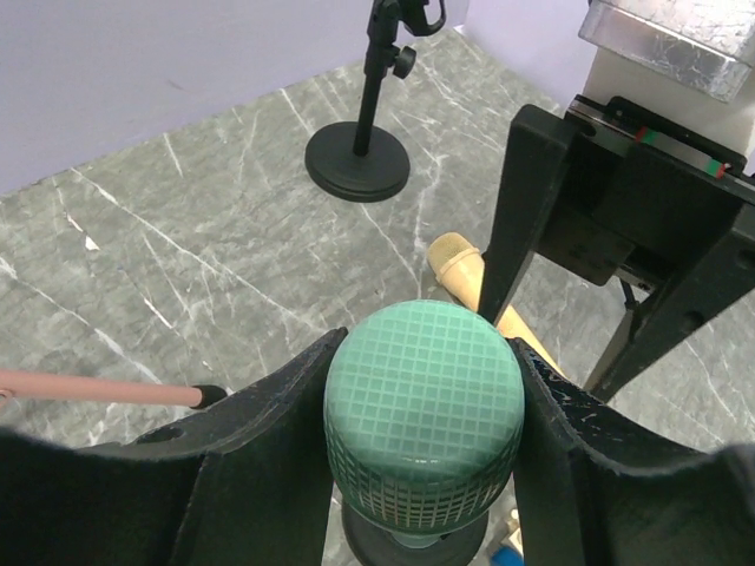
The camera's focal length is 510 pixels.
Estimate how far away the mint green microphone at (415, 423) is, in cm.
10.1
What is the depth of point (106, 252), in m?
0.436
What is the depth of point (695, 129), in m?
0.168
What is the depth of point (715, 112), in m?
0.160
